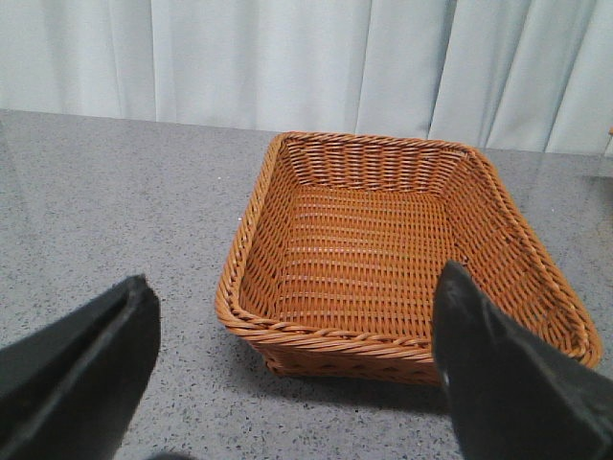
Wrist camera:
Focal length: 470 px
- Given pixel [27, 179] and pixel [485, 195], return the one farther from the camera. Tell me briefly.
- pixel [27, 179]
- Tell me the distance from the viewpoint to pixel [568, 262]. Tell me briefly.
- Pixel [568, 262] sits about 48.1cm away.
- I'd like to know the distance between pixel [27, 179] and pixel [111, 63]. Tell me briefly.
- I'd say 23.6cm.
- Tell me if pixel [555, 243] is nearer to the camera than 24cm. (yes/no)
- no
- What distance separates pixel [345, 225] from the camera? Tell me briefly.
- About 49.9cm.
